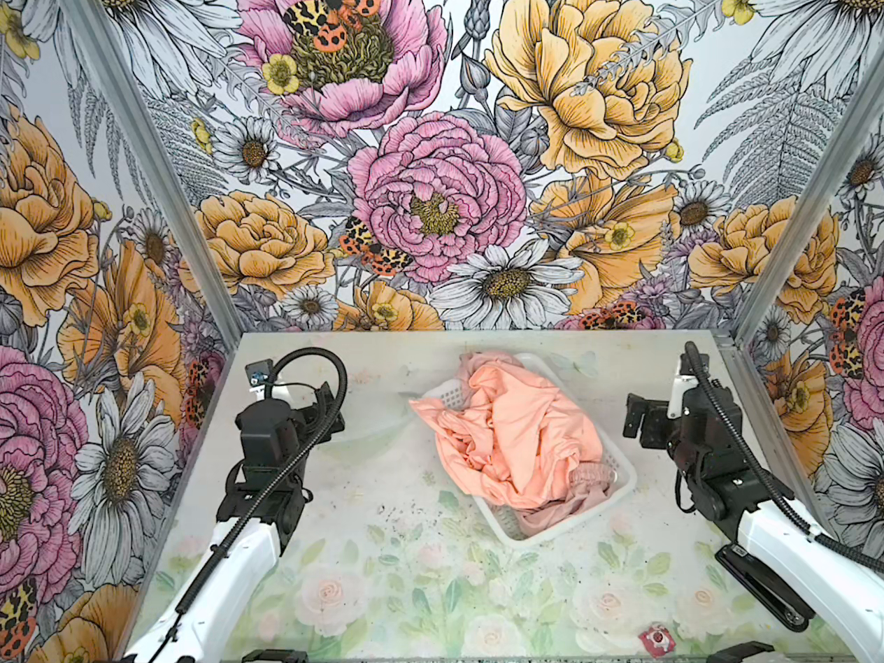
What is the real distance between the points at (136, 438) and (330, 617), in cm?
45.0
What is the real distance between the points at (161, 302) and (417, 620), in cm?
72.9
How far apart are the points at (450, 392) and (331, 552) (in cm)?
35.3
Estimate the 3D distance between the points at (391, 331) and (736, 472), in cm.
83.7
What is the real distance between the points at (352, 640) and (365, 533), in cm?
17.2
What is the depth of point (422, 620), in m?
0.835
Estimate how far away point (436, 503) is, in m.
0.967
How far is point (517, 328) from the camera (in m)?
1.283
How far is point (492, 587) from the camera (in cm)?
86.8
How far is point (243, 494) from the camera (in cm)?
61.6
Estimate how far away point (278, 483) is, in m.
0.562
